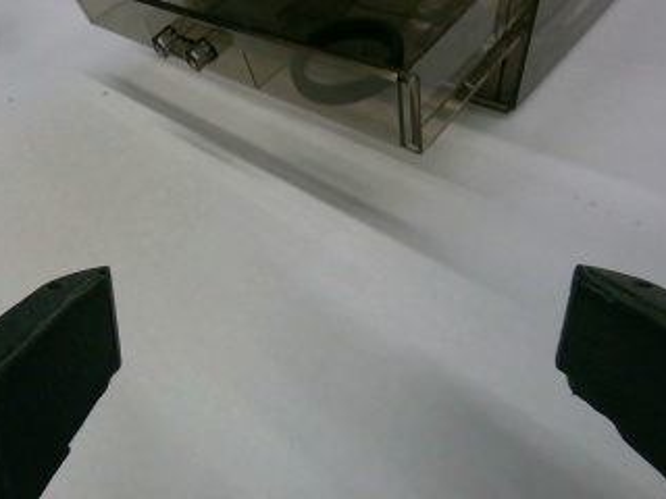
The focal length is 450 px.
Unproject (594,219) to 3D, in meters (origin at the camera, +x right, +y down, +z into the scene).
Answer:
(0.091, -0.011, 0.166)

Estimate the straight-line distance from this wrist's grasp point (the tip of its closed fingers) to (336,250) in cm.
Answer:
6.1

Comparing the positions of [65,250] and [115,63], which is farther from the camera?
[115,63]

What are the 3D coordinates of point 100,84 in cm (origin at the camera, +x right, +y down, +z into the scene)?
(-14.7, -10.5, 27.4)

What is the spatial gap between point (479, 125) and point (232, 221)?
0.379ft

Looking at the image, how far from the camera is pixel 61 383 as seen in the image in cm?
6.7

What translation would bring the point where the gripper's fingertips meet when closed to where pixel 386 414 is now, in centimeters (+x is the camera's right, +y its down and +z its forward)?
(1.6, 4.2, 2.2)

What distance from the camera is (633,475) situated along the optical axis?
0.119 meters

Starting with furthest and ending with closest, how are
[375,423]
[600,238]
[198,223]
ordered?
[198,223] > [600,238] > [375,423]

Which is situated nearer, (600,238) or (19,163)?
(600,238)

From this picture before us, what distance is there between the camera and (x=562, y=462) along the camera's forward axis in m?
0.122

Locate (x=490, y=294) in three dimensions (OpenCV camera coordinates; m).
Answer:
(0.051, 0.015, 0.154)

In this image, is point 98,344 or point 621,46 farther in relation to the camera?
point 621,46

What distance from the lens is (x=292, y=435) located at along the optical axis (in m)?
0.134

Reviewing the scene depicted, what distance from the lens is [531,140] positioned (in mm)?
194

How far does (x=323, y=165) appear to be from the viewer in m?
0.201

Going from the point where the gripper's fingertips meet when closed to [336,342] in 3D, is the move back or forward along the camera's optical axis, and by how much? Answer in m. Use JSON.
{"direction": "forward", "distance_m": 0.038}

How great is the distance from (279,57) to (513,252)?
107 mm

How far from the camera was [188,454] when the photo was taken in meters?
0.134

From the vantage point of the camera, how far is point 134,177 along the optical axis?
215 millimetres

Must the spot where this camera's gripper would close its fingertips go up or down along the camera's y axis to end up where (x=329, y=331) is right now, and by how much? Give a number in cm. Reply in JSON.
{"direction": "down", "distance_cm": 2.1}

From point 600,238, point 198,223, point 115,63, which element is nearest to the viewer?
point 600,238

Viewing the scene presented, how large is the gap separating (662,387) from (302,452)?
0.298 ft

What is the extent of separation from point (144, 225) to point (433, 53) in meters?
0.135

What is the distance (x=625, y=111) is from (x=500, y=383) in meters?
0.134

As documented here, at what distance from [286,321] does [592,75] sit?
0.581ft

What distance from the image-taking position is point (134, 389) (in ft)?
0.486
